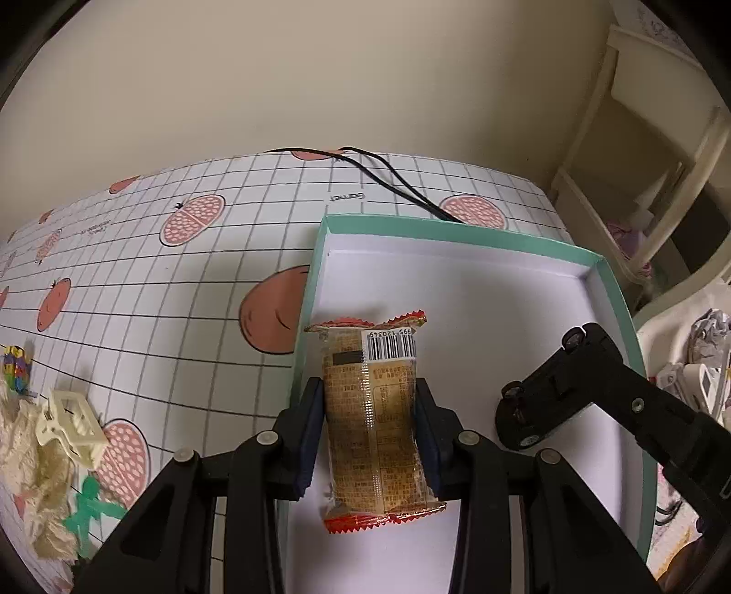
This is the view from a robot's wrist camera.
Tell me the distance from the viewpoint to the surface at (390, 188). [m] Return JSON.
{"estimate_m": 0.24}
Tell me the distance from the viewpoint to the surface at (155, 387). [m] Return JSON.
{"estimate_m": 0.14}
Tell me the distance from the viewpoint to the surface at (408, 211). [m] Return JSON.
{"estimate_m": 0.22}
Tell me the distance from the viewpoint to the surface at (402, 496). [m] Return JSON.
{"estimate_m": 0.10}
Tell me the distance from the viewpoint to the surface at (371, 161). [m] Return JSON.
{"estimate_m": 0.26}
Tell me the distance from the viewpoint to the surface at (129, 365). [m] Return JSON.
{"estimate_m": 0.14}
